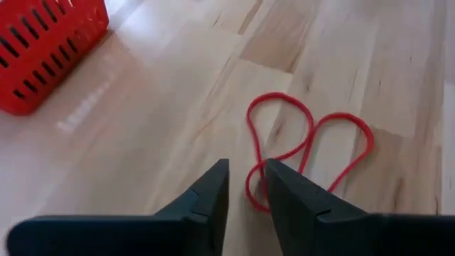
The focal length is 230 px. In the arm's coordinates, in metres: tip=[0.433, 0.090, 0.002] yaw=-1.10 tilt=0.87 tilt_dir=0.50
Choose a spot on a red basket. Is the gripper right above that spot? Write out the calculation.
Red basket: at (52, 29)
Spot straight below the gripper: (249, 176)
Gap right in the picture ~ -0.107 m
Gap up in the picture ~ 0.075 m
Picture right, in the arm's axes = (cos(yaw), sin(yaw)) = (cos(-1.10), sin(-1.10)) = (0.454, -0.891)
Picture up, in the arm's axes = (-sin(yaw), cos(yaw)) = (0.891, 0.454)
Move = gap right * picture right + gap up * picture up = -0.107 * (0.454, -0.891) + 0.075 * (0.891, 0.454) = (0.018, 0.129) m
Target = tip + move = (0.433, 0.090) + (0.018, 0.129) = (0.451, 0.219) m
Distance to move = sqrt(0.018**2 + 0.129**2) = 0.130 m
Lined up (within 0.02 m)? 0.130 >= 0.02, so no
